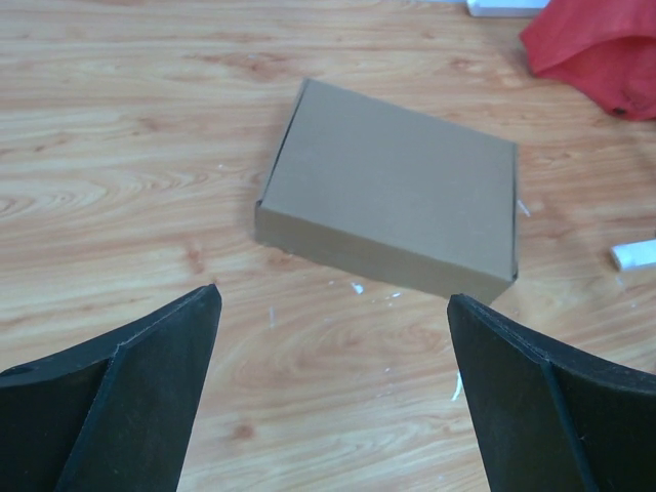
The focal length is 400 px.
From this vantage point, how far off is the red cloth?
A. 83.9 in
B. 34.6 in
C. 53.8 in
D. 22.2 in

D

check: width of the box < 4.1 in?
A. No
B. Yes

A

